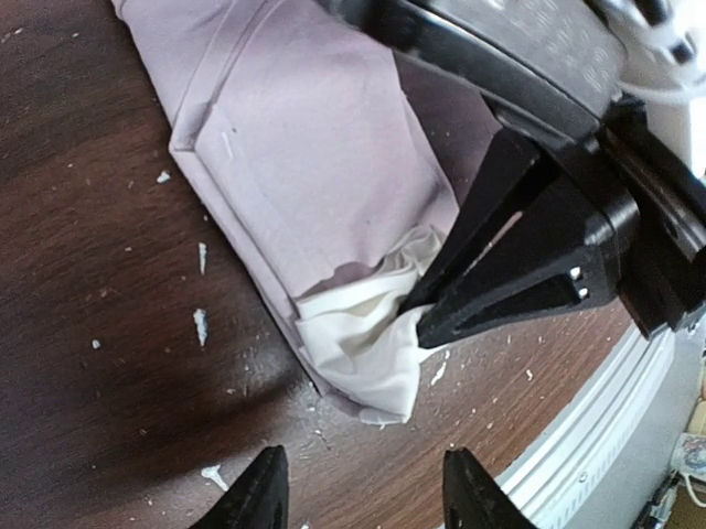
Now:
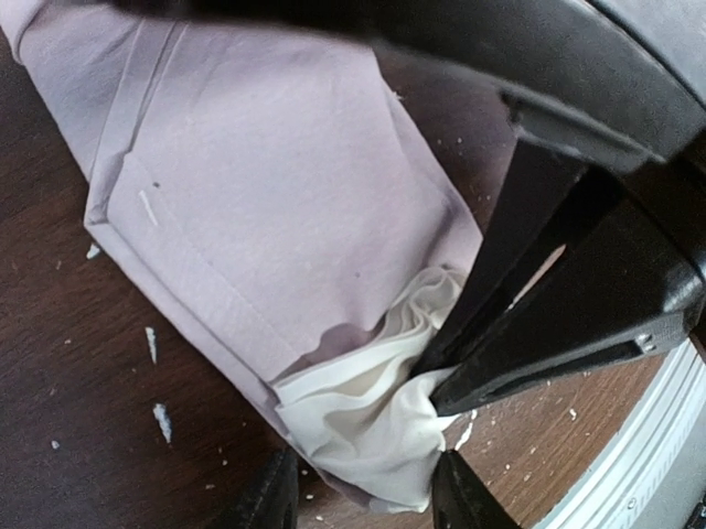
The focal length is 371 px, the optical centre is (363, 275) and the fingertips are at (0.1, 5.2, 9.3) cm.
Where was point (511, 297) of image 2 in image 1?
[481, 247]
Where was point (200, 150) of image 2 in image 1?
[265, 112]
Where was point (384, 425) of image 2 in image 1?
[378, 350]
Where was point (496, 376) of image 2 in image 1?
[470, 301]
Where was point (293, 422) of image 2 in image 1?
[308, 335]
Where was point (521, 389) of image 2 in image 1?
[487, 328]
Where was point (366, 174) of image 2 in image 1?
[382, 149]
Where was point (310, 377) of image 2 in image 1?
[326, 298]
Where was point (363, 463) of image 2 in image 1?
[359, 378]
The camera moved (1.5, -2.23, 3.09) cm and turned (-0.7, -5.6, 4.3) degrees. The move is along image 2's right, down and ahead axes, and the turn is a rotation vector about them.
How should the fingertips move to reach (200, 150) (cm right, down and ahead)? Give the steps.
Same point in image 1: (265, 112)
Lens distortion: large, but it mostly cancels out here
With the camera's turn undone = (265, 112) rotated by (0.7, 5.6, -4.3) degrees = (291, 117)
Shift in x = 291 - 200 = 91 px
Pixels from centre = 291 - 363 = -72 px
Depth = (focal length * move right - pixels from centre * move ahead) / shift = (371 * 1.5 - (-72) * 3.09) / 91 = (556.5 - (-222.48)) / 91 = 778.98 / 91 = 8.6 cm
Right of the camera: about -4.2 cm
Down from the camera: about -3.2 cm
Offset = (right, down, depth) - fingertips = (-4.2, -3.2, 8.6) - (0.1, 5.2, 9.3) = (-4.3, -8.4, -0.7) cm
If I closed now, would that point be between the fingertips? no
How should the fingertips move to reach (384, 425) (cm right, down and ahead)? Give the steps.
Same point in image 1: (378, 350)
Lens distortion: too large to triangulate
Estimated depth: about 9.5 cm
Right of the camera: about 0.6 cm
Down from the camera: about 4.1 cm
Offset = (right, down, depth) - fingertips = (0.6, 4.1, 9.5) - (0.1, 5.2, 9.3) = (0.5, -1.1, 0.2) cm
If I closed now, would that point be between the fingertips? maybe
